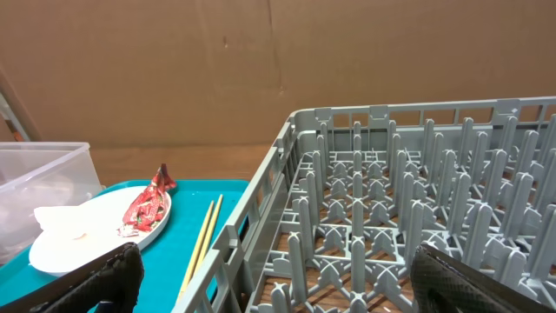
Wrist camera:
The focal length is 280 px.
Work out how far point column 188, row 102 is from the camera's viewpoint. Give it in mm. 654
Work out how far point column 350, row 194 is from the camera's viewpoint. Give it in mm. 417
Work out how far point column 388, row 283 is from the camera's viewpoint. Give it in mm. 262
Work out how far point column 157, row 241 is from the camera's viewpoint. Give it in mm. 390
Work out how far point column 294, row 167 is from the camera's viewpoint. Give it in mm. 478
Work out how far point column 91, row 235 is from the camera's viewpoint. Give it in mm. 405
